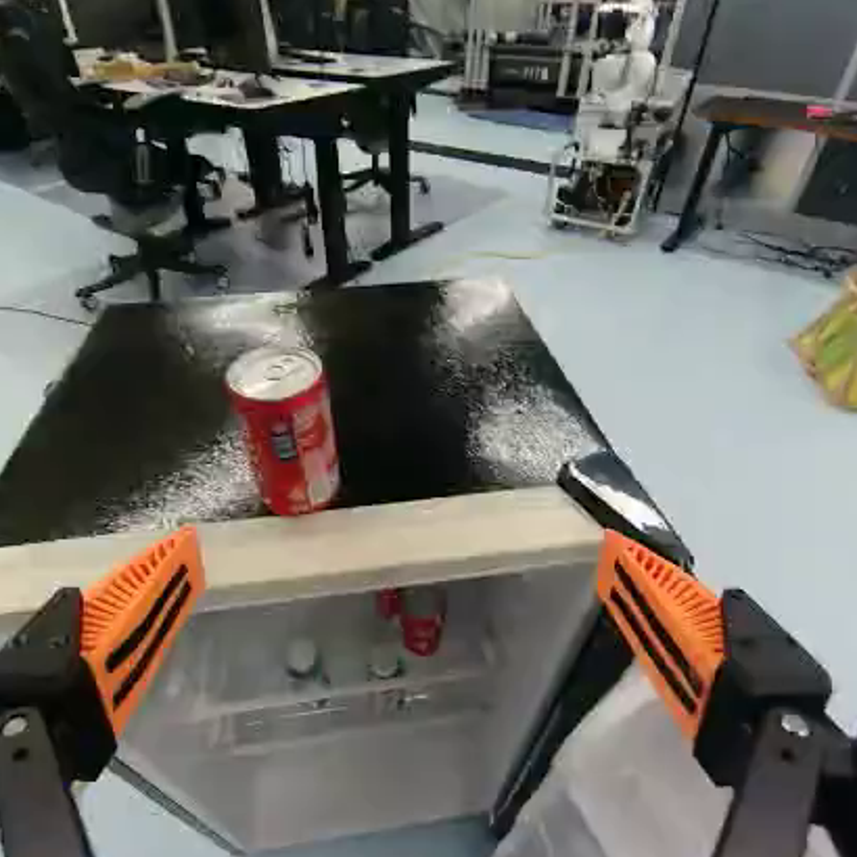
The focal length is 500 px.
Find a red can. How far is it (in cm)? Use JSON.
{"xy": [276, 383], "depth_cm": 28.5}
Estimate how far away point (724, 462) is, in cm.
150.8
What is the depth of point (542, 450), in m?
0.39
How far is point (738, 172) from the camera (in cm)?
282.1
